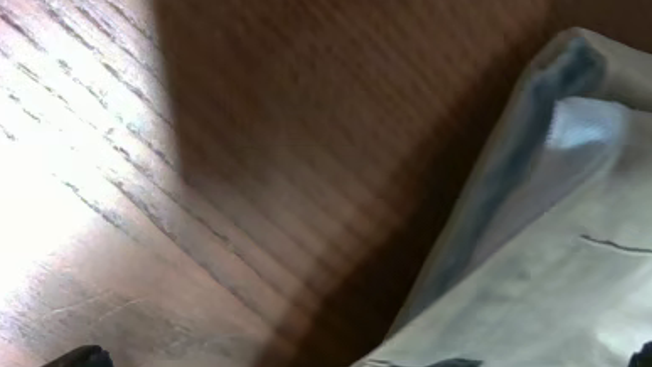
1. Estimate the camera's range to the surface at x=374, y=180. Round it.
0.16 meters
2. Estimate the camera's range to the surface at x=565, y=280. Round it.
0.18 meters
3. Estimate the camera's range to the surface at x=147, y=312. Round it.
0.16 meters
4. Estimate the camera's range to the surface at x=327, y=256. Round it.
0.16 meters
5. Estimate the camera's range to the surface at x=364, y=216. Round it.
0.16 meters
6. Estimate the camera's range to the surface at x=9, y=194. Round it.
0.14 meters
